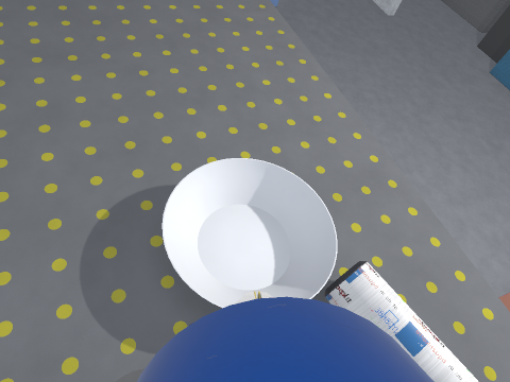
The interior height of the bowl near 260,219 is 3.9 cm.
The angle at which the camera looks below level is 52 deg.
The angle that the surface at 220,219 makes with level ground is 0 deg.
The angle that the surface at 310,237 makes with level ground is 48 deg.
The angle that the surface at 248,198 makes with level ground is 45 deg.
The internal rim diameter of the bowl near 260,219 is 16.6 cm.
